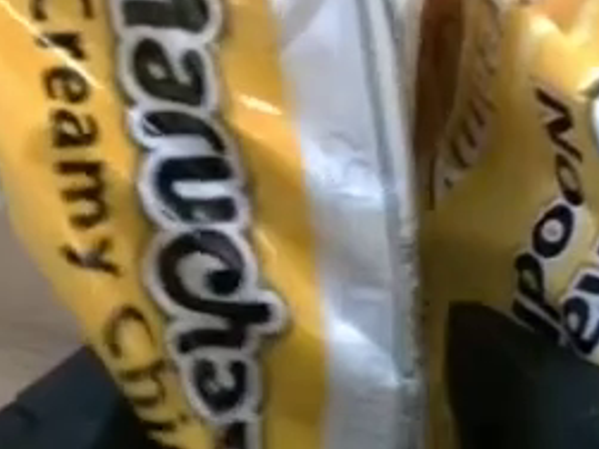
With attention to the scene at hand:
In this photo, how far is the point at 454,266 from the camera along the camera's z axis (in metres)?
0.107

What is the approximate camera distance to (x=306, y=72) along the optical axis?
2.84 inches

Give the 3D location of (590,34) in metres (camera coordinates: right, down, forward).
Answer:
(0.032, -0.021, 0.087)

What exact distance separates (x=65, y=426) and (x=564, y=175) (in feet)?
0.196

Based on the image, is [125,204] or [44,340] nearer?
[125,204]

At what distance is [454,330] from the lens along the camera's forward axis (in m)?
0.105

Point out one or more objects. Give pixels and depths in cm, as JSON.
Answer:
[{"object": "upright yellow Maruchan packet", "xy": [189, 201], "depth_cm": 7.0}]

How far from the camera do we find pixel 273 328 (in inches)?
2.85

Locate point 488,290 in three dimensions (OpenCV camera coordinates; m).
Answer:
(0.024, 0.008, 0.102)

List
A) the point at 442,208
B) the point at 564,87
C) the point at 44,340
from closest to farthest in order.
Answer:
the point at 564,87, the point at 442,208, the point at 44,340

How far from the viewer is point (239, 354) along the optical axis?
7.2cm

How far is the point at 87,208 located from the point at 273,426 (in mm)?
27

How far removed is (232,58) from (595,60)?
41 millimetres

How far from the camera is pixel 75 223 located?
6.8 cm

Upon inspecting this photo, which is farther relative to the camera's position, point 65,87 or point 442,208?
point 442,208

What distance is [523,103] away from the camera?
93 mm

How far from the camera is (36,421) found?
69mm

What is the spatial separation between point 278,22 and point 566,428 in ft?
0.153
